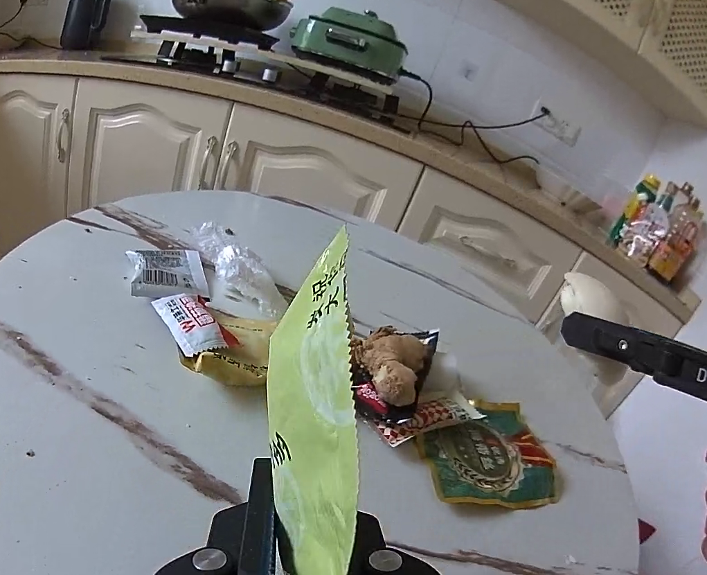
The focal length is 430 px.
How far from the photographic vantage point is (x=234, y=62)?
34.67 inches

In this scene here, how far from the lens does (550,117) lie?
4.110ft

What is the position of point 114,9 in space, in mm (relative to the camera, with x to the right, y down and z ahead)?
(-752, -1014, 1124)

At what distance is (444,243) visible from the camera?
91.3 centimetres

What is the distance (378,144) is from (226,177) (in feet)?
1.04

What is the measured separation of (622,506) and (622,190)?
1.34 metres

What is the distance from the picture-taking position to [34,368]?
0.724ft

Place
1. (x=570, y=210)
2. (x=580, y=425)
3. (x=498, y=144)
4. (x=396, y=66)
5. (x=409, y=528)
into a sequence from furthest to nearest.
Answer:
1. (x=498, y=144)
2. (x=570, y=210)
3. (x=396, y=66)
4. (x=580, y=425)
5. (x=409, y=528)

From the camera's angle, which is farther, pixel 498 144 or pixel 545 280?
pixel 498 144

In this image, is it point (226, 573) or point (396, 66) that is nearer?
point (226, 573)

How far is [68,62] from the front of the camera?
0.73 meters

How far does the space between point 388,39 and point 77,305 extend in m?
0.81

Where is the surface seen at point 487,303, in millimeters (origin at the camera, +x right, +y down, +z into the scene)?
(173, 16, 551)

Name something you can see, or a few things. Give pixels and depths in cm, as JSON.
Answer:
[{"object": "small white sachets", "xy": [166, 271], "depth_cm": 34.8}, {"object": "yellow packet", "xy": [231, 359], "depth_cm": 27.6}, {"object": "round table", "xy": [68, 435], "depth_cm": 19.5}, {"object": "green packet", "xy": [315, 393], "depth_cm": 7.8}]

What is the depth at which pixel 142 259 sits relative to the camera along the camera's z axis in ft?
1.15

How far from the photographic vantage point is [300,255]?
0.46 metres

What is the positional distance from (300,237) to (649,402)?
104.2 cm

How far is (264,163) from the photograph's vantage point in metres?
0.85
